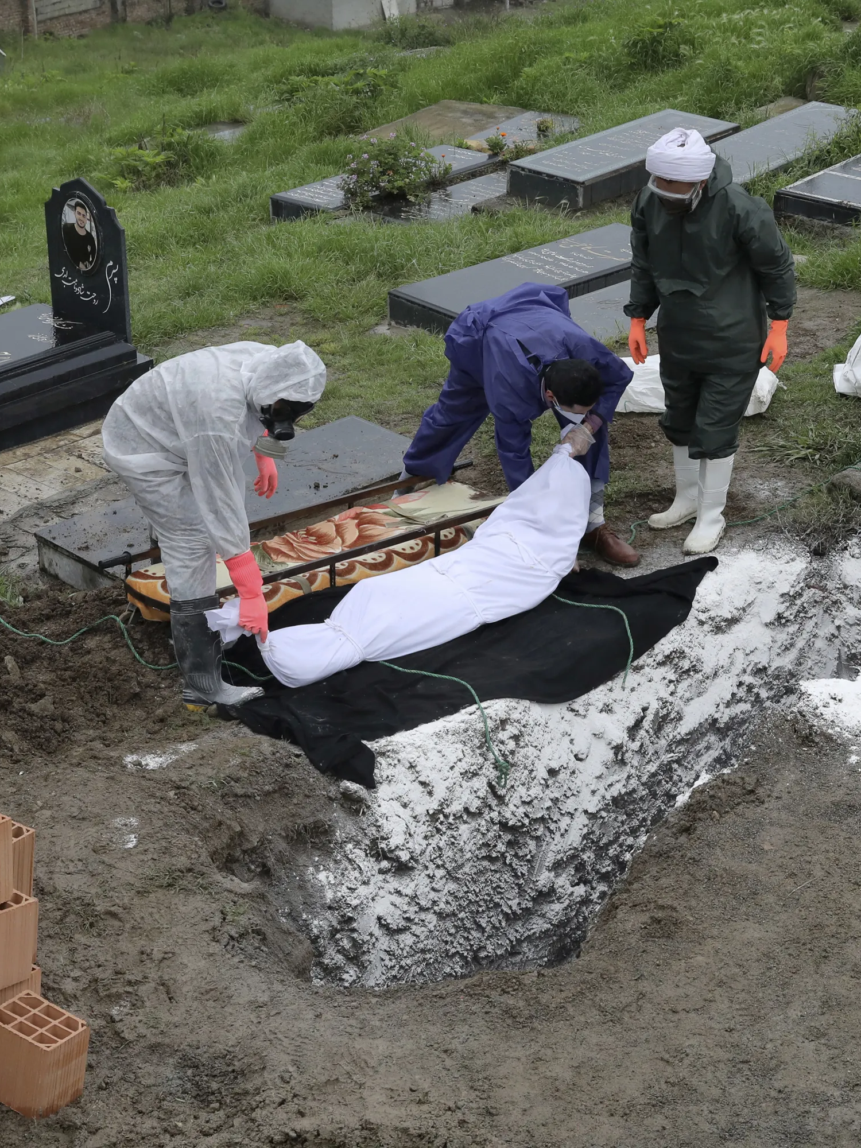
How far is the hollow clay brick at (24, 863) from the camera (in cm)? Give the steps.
Edge pixels: (23, 824), (23, 894)
True span ≈ 16.7 cm
Span in pixels = 894 − 824 = 70 px
Focal length ≈ 1490 px
Distance = focal length × true span ÷ span in pixels = 1490 × 16.7 ÷ 70 = 355.5 cm
